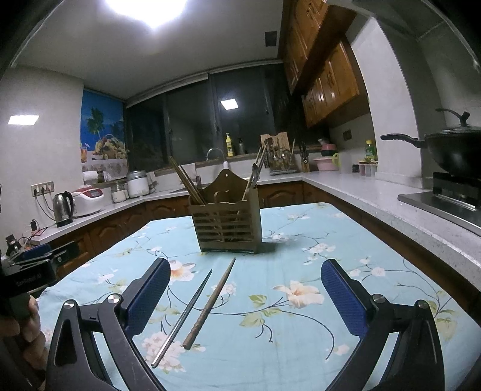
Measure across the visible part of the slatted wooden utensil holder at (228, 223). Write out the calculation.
Actual span ≈ 19.2 cm
Edge pixels: (221, 171), (228, 250)
Span in pixels = √((228 − 221)² + (250 − 171)²) = 79 px
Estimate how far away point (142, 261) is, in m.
0.399
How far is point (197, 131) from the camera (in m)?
2.119
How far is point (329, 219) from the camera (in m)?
0.512
